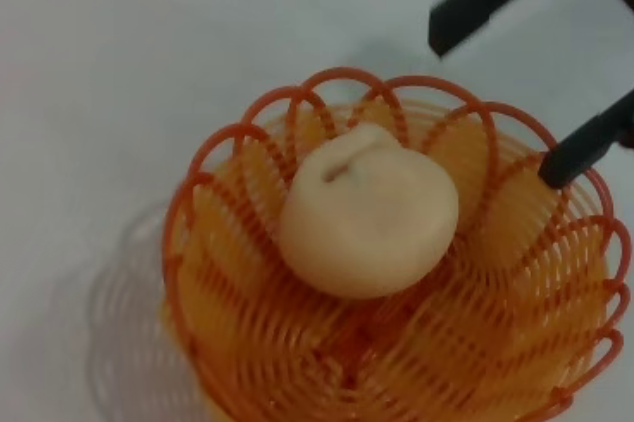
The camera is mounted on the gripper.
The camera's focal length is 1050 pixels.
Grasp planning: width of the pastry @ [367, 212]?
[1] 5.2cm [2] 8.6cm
1
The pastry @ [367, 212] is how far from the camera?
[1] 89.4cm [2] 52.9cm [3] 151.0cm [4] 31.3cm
4
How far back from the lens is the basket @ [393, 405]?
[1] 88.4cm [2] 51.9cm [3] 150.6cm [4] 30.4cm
4
